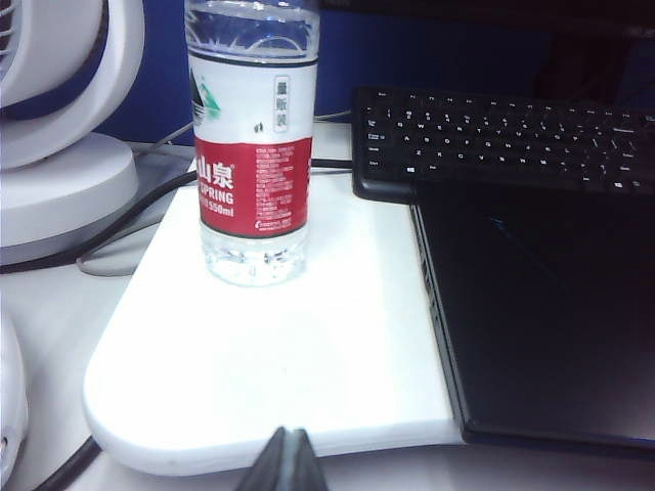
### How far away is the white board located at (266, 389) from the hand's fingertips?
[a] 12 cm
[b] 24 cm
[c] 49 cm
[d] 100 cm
[a] 12 cm

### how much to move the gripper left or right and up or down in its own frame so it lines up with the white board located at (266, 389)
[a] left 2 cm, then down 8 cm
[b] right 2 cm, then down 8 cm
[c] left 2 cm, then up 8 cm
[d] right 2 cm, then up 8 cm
[a] left 2 cm, then down 8 cm

